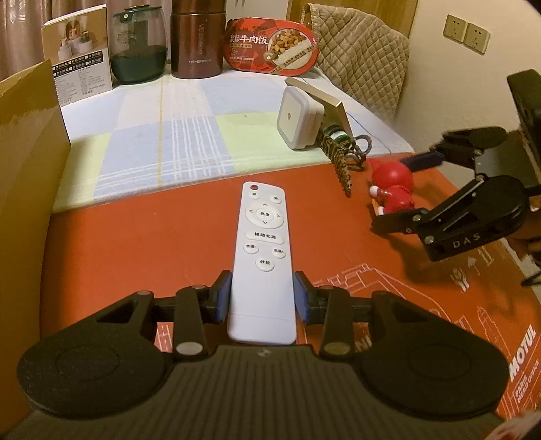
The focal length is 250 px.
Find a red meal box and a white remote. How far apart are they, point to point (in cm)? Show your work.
Red meal box: at (258, 45), depth ~ 45.3 cm
White remote: at (262, 306), depth ~ 13.7 cm
Gap in the image plane ~ 41.4 cm
Depth gap = 45.3 - 13.7 = 31.6 cm
Total distance = sqrt(gap in the image plane**2 + depth gap**2) = sqrt(41.4**2 + 31.6**2) = 52.1 cm
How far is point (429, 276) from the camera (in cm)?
18.5
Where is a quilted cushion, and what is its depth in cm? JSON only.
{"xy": [363, 55], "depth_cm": 59.2}
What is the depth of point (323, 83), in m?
0.494
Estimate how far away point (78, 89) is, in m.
0.344
